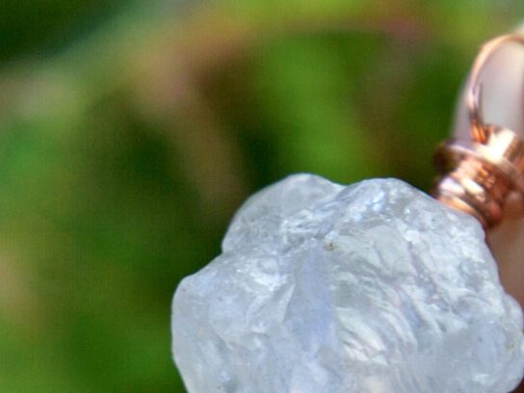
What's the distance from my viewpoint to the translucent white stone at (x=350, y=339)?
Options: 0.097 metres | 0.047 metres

0.097 metres

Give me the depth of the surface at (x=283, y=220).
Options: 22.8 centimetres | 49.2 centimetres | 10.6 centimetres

10.6 centimetres

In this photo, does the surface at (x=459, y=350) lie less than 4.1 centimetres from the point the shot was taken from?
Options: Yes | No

No

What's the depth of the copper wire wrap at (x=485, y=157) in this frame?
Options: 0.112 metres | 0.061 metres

0.112 metres

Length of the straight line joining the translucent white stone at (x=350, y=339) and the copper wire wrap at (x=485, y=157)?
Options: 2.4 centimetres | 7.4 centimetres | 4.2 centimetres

2.4 centimetres

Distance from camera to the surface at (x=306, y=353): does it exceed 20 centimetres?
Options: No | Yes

No

